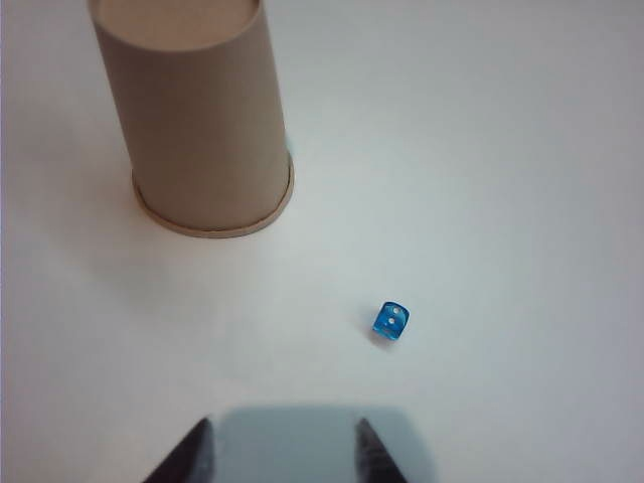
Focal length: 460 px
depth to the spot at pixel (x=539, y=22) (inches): 12
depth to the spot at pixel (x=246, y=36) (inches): 6
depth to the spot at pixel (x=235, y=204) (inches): 8
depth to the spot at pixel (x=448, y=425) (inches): 7
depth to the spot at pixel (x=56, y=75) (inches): 10
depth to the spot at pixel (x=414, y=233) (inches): 9
